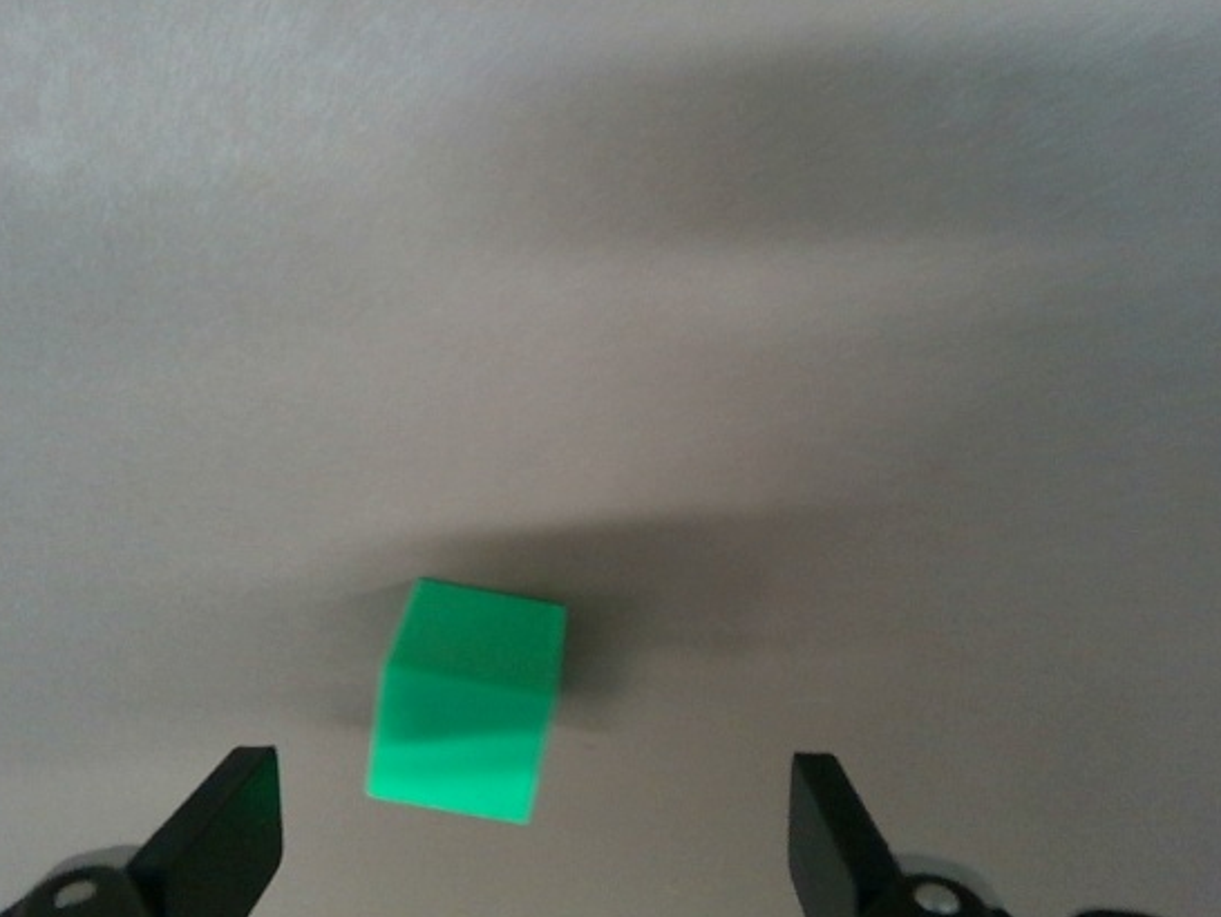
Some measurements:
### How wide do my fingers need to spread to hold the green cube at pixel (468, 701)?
The real-world width of the green cube at pixel (468, 701) is close to 34 millimeters.

